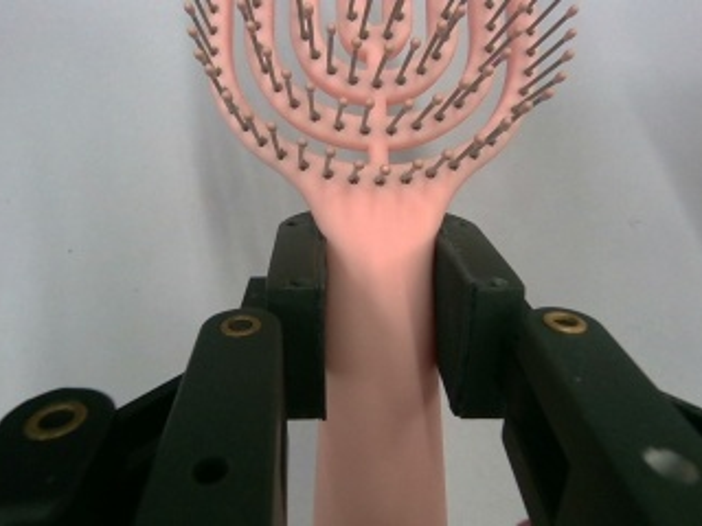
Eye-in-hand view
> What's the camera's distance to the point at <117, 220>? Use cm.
approximately 15.2 cm
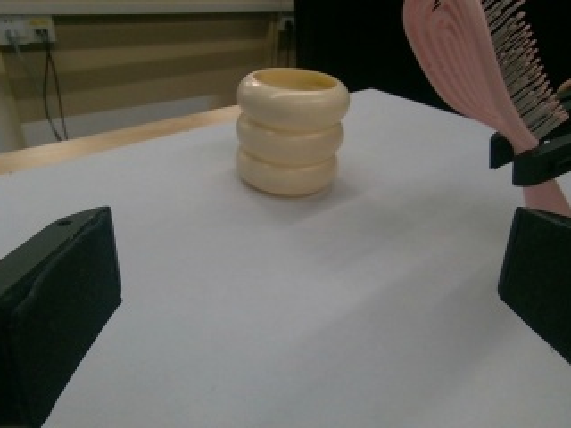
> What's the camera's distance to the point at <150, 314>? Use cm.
approximately 23.4 cm
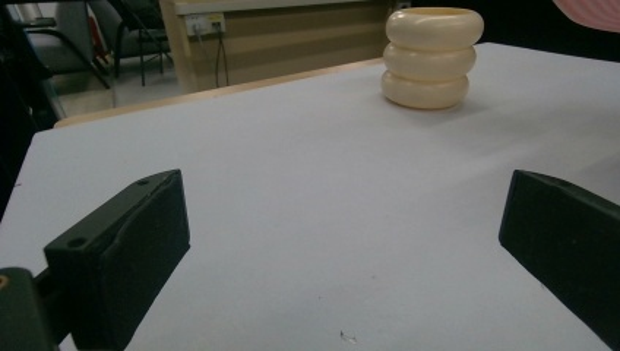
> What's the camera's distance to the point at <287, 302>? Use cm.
approximately 15.8 cm
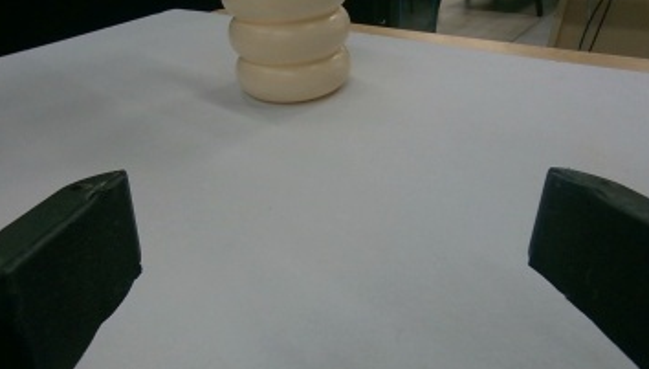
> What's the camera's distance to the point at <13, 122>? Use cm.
approximately 34.6 cm
